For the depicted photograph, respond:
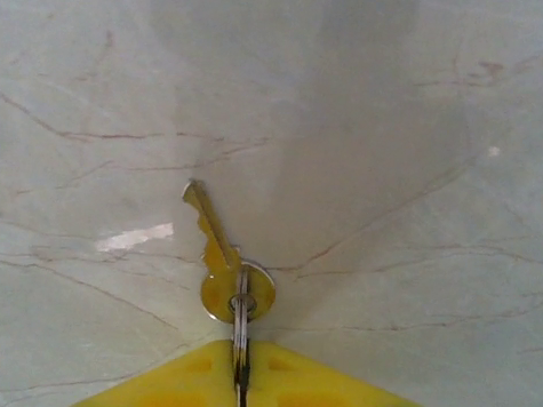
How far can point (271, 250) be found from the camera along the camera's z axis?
8.1cm

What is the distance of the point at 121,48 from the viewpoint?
6.6 centimetres

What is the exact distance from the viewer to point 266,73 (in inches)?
2.62

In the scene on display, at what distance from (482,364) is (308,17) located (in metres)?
0.072

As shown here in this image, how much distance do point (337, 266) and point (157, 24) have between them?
0.050 meters

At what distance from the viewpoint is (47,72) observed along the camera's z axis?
68 millimetres

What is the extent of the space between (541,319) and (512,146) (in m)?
0.035

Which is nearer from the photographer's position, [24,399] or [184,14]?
[184,14]

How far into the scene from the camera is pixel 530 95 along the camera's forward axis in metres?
0.066

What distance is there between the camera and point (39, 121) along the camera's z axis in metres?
0.073

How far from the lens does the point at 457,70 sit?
65 millimetres

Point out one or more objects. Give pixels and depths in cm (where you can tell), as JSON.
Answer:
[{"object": "small brass key", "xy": [213, 246], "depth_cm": 8.2}, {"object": "thin metal ring", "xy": [239, 322]}]

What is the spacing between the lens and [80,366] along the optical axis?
0.100 m

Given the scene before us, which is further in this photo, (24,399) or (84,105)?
(24,399)

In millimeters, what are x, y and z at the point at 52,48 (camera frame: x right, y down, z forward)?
(-34, -24, 67)

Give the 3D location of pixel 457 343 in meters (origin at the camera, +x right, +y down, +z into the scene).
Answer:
(0.035, 0.026, 0.088)

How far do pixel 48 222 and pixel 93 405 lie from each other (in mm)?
35
